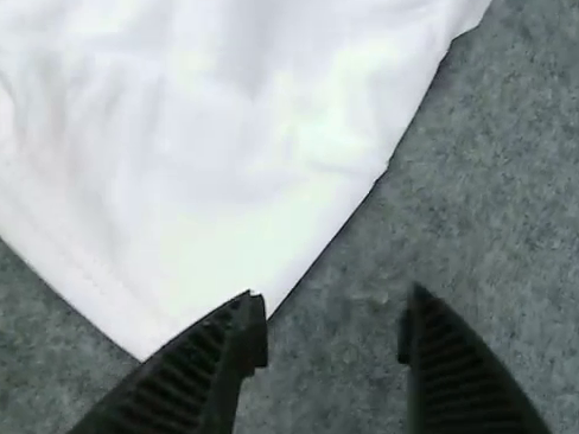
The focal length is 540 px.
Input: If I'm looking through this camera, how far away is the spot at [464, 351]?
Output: Depth: 10.4 cm.
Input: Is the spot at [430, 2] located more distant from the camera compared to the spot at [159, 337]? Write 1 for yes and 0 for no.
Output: 1
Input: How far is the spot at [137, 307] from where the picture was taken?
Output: That's 18.7 cm.
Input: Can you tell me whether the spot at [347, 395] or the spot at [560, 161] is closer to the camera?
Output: The spot at [347, 395] is closest.
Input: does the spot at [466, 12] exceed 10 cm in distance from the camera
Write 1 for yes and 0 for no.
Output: 1
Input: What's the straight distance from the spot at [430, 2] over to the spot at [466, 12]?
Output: roughly 2.1 cm
